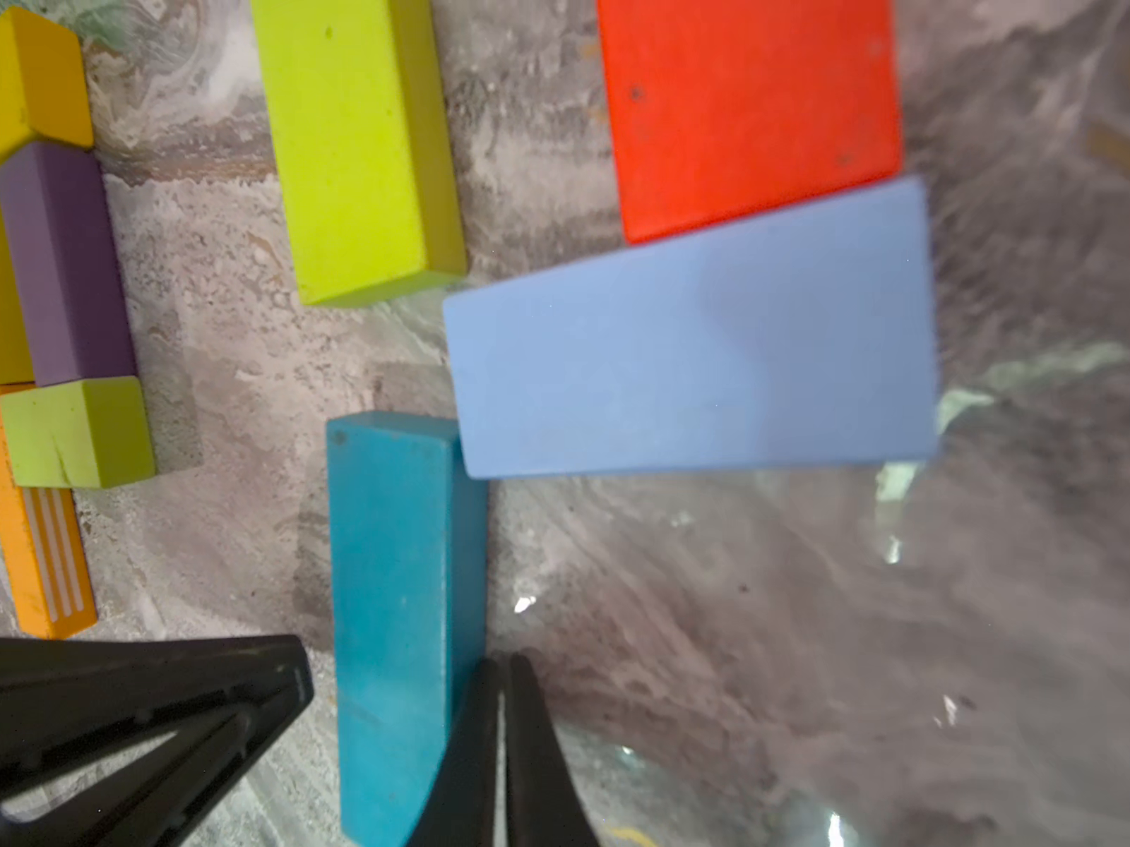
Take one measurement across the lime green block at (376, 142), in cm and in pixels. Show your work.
Actual span ≈ 3.2 cm
Edges: (276, 157), (447, 132)
Apparent span = √((447 − 276)² + (157 − 132)²) = 173 px
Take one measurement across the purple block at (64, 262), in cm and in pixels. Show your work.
Actual span ≈ 3.0 cm
Edges: (14, 272), (115, 253)
Apparent span = √((115 − 14)² + (272 − 253)²) = 103 px
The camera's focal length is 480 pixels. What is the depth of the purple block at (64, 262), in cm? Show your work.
Distance from the camera = focal length × actual span / apparent span = 480 × 3.0 / 103 = 14.0 cm
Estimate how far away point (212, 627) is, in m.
0.15
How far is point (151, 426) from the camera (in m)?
0.15
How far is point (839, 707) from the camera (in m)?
0.07
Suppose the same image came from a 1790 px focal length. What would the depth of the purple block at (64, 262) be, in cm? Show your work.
Distance from the camera = focal length × actual span / apparent span = 1790 × 3.0 / 103 = 52.1 cm
